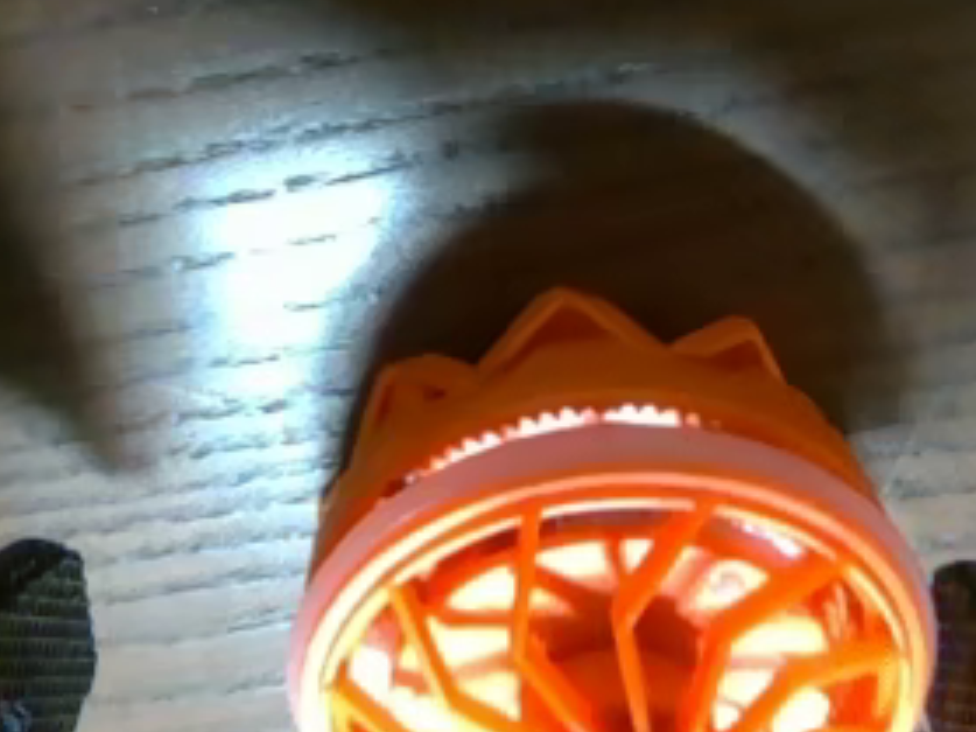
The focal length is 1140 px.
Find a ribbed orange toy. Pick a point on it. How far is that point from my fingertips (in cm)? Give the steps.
Where the fingertips would meet: at (494, 643), depth ≈ 9.5 cm
Ribbed orange toy: at (613, 653), depth ≈ 8.8 cm
Ahead = object depth - fingertip depth = 8.8 - 9.5 = -0.7 cm
Right of the fingertips ≈ 0.9 cm
Down from the fingertips ≈ -0.2 cm
Distance = √(ahead² + right² + down²) = √((-0.7)² + 0.9² + (-0.2)²) = 1.2 cm
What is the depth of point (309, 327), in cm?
10.0
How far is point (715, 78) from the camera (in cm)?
8.9
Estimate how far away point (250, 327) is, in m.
0.100
